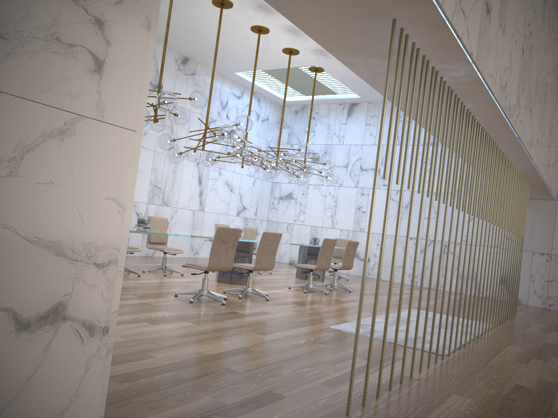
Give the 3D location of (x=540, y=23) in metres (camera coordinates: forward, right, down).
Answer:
(6.41, 3.46, -2.47)

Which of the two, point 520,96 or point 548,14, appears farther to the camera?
point 548,14

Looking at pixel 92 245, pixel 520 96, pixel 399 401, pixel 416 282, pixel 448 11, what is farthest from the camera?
pixel 416 282

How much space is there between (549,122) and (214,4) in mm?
6007

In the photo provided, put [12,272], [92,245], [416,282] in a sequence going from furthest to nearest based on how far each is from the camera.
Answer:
1. [416,282]
2. [92,245]
3. [12,272]

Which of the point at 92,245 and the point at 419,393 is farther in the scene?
the point at 419,393

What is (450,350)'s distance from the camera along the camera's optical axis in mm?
4897

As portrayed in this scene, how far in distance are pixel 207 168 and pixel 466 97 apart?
30.4ft

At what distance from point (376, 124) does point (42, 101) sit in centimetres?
1347

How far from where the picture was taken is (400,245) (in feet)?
42.8

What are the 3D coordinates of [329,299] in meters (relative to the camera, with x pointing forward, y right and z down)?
(7.98, 0.84, 1.50)

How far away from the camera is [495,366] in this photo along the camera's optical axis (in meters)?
4.68

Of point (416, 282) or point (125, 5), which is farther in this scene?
point (416, 282)

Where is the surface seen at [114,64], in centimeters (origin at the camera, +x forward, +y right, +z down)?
(104, -35, -31)

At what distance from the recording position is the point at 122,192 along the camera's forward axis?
42.5 inches

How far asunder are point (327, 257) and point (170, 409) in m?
6.21

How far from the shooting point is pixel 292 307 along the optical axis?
6671mm

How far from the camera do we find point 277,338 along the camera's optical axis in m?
4.70

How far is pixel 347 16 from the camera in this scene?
3.16 metres

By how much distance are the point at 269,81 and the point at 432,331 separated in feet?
36.4

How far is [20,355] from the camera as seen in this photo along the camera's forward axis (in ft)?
3.01

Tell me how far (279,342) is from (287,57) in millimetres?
8129

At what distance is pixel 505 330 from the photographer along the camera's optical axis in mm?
7029
